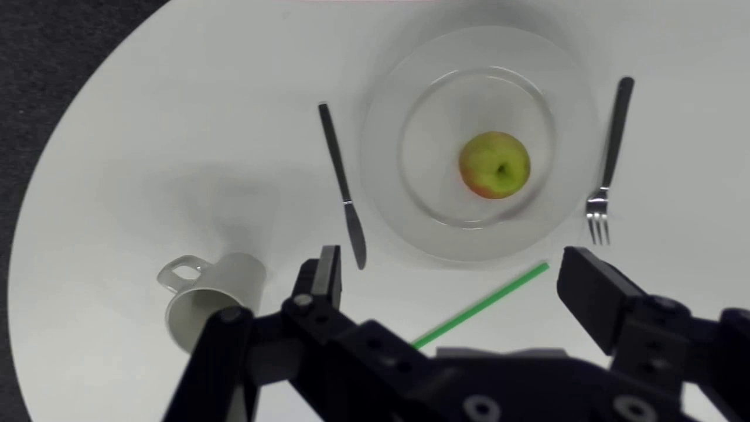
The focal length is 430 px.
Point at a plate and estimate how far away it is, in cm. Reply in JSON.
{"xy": [488, 80], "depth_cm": 44.0}
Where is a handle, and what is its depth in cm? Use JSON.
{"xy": [626, 82], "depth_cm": 44.8}
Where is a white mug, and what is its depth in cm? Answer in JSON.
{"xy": [227, 285], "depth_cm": 42.2}
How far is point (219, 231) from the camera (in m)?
0.493
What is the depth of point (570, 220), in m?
0.496
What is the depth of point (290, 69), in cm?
43.7
